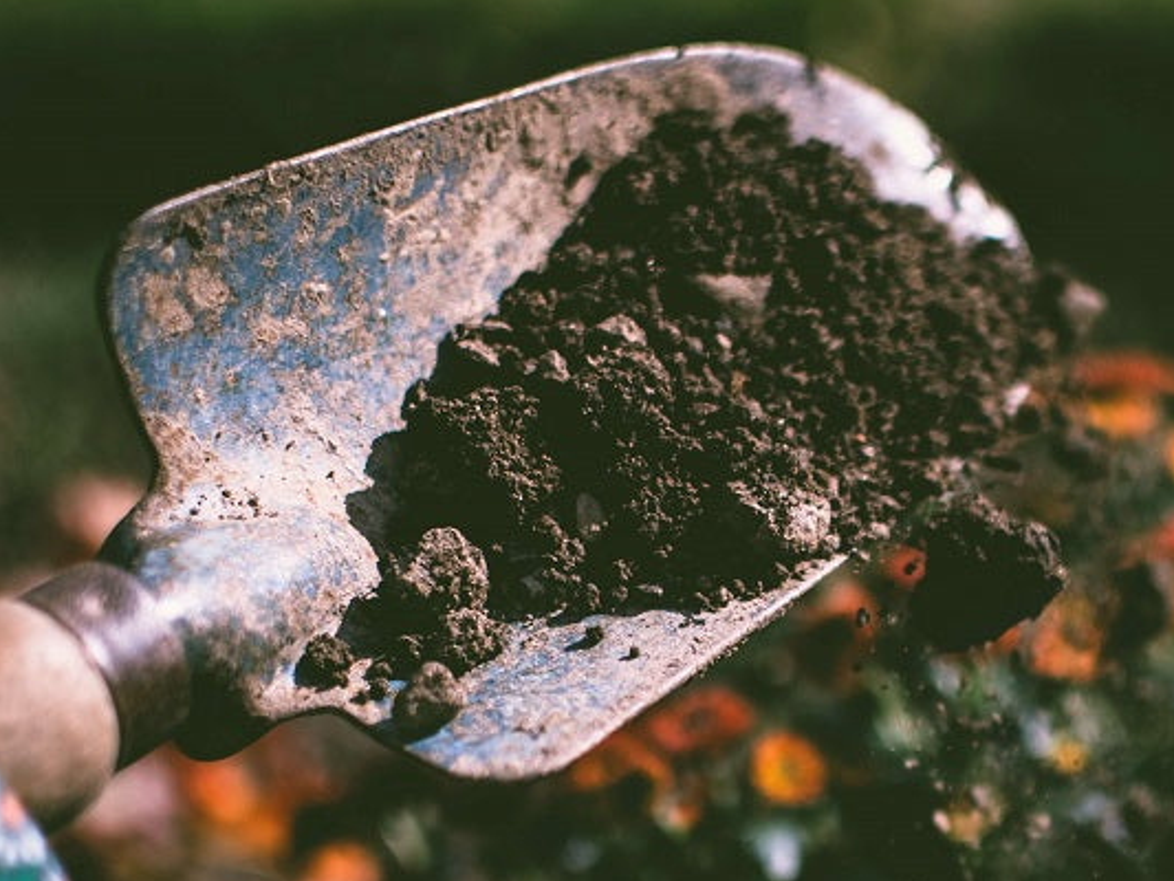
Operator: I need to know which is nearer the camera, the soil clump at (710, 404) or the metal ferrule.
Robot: The metal ferrule.
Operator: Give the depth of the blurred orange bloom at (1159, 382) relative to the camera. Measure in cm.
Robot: 46.5 cm.
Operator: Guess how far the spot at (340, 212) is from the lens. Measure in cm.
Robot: 39.8 cm.
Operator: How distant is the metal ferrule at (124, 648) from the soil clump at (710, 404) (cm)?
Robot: 11.4 cm.
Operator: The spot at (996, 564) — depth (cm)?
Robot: 35.7 cm.
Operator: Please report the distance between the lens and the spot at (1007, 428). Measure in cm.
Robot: 39.8 cm.
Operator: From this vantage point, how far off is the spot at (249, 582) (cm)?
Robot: 35.2 cm.
